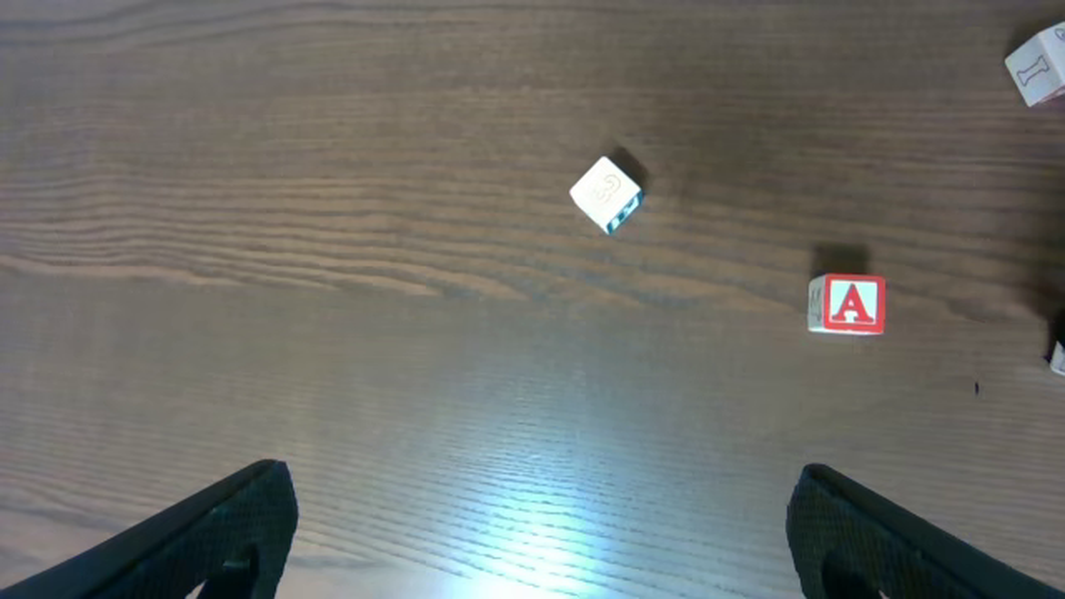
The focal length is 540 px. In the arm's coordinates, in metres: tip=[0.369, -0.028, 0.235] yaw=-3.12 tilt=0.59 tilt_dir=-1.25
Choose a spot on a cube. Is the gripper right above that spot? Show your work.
Cube: pixel (1037, 59)
Spot straight below the gripper: (610, 394)
Offset right in the image ≈ 0.225 m
Offset up in the image ≈ 0.180 m
Image right, in the arm's axes = (cos(yaw), sin(yaw)) = (cos(-3.12), sin(-3.12)) = (-1.000, -0.022)
Image up, in the arm's axes = (-sin(yaw), cos(yaw)) = (0.022, -1.000)
Move = offset right * image right + offset up * image up = 0.225 * (-1.000, -0.022) + 0.180 * (0.022, -1.000) = (-0.221, -0.185) m
New position = tip + move = (0.369, -0.028) + (-0.221, -0.185) = (0.148, -0.213) m
Distance to move = sqrt((-0.221)^2 + (-0.185)^2) = 0.288 m
Lined up (within 0.02 m)? 0.288 >= 0.02, so no
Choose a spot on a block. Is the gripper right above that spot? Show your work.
Block: pixel (849, 297)
Spot straight below the gripper: (610, 394)
Offset right in the image ≈ 0.126 m
Offset up in the image ≈ 0.055 m
Image right, in the arm's axes = (cos(yaw), sin(yaw)) = (cos(-3.12), sin(-3.12)) = (-1.000, -0.022)
Image up, in the arm's axes = (-sin(yaw), cos(yaw)) = (0.022, -1.000)
Move = offset right * image right + offset up * image up = 0.126 * (-1.000, -0.022) + 0.055 * (0.022, -1.000) = (-0.125, -0.058) m
New position = tip + move = (0.369, -0.028) + (-0.125, -0.058) = (0.244, -0.086) m
Distance to move = sqrt((-0.125)^2 + (-0.058)^2) = 0.138 m
Lined up (within 0.02 m)? 0.138 >= 0.02, so no
